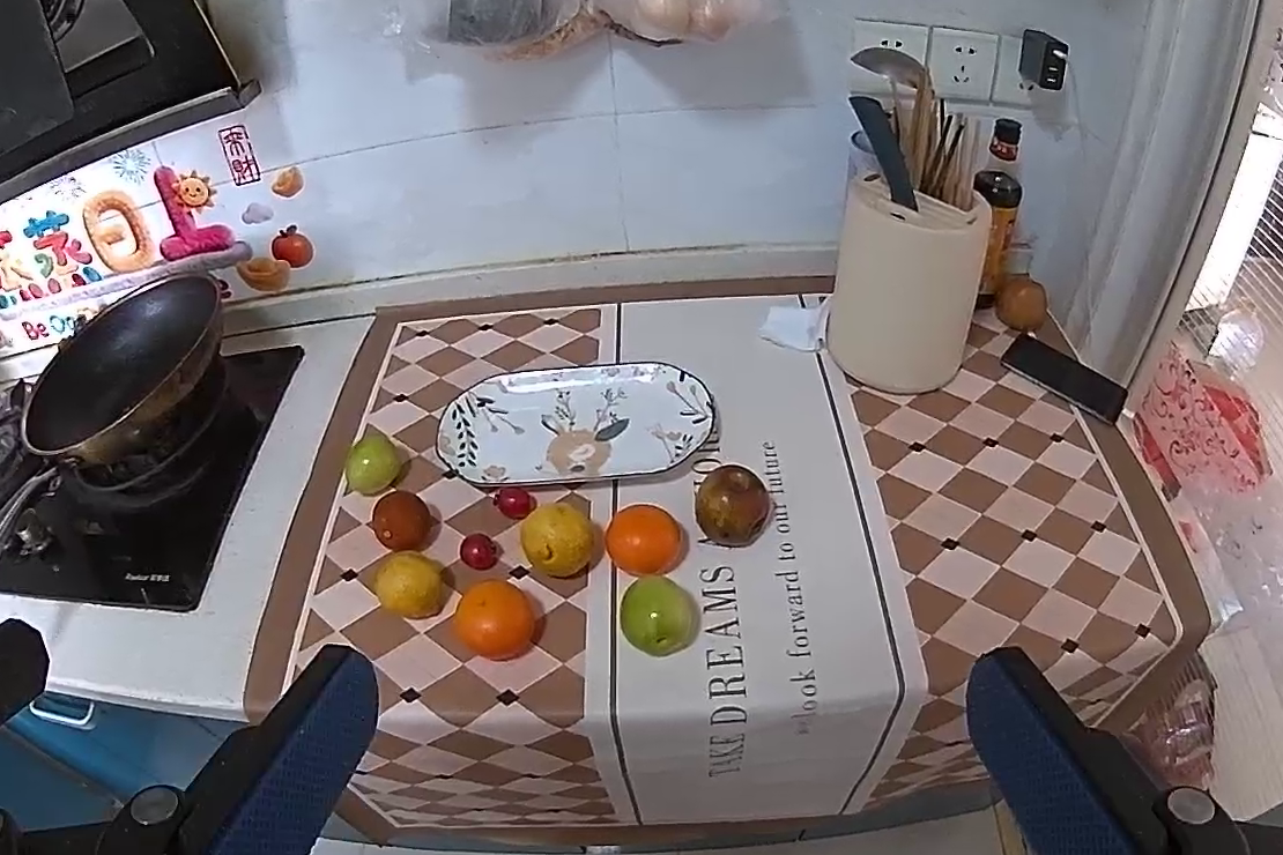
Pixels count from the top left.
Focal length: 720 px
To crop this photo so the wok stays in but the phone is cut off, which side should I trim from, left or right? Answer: Right.
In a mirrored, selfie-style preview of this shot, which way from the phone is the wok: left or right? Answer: Right.
